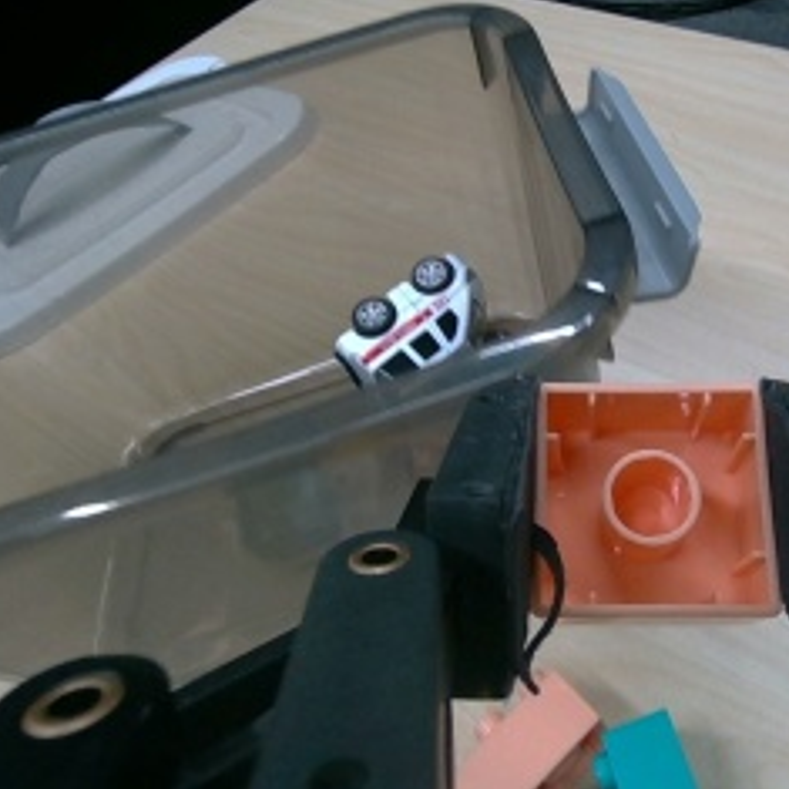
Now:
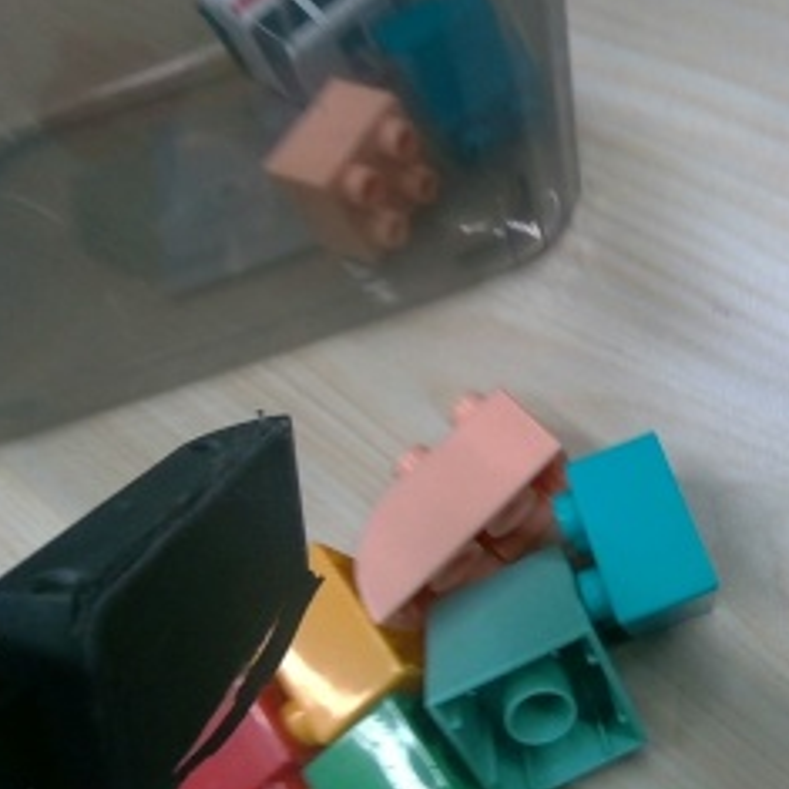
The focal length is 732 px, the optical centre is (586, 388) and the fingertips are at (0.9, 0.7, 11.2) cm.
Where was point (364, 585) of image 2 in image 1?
out of view
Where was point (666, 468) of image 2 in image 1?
[673, 737]
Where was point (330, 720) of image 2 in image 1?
out of view
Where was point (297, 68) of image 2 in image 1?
[401, 400]
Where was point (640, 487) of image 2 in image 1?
[654, 751]
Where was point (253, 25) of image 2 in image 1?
[375, 370]
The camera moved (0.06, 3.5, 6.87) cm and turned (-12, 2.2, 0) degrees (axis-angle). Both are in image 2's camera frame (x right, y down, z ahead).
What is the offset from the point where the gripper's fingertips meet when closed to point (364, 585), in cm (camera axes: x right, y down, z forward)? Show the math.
Match in image 1: out of view, so can't triangulate
Estimated depth ~ 13.6 cm
Right of the camera = (x - centre x) * depth / focal length = (364 - 586) * 13.6 / 732 = -4.1 cm
Down from the camera = (y - centre y) * depth / focal length = (585 - 388) * 13.6 / 732 = 3.7 cm
Offset = (right, down, depth) - fingertips = (-4.1, 3.7, 13.6) - (0.9, 0.7, 11.2) = (-5.0, 3.0, 2.4) cm
Between the fingers? no
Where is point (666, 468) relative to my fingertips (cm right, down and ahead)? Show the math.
Match in image 1: (673, 737)
Lens distortion: small
With the camera's turn undone = (673, 737) rotated by (12, -2.2, 0) degrees = (639, 563)
Parallax in y = 563 - 468 = 95 px
Pixels from centre = 563 - 388 = 175 px
Depth = (focal length * move down - pixels from centre * move ahead) / parallax = (732 * 3.5 - 175 * 6.87) / 95 = (2562 - 1202.25) / 95 = 1359.75 / 95 = 14.3 cm
Right of the camera = (x - centre x) * depth / focal length = (666 - 586) * 14.3 / 732 = 1.6 cm
Down from the camera = (y - centre y) * depth / focal length = (468 - 388) * 14.3 / 732 = 1.6 cm
Offset = (right, down, depth) - fingertips = (1.6, 1.6, 14.3) - (0.9, 0.7, 11.2) = (0.7, 0.9, 3.1) cm
Between the fingers? no
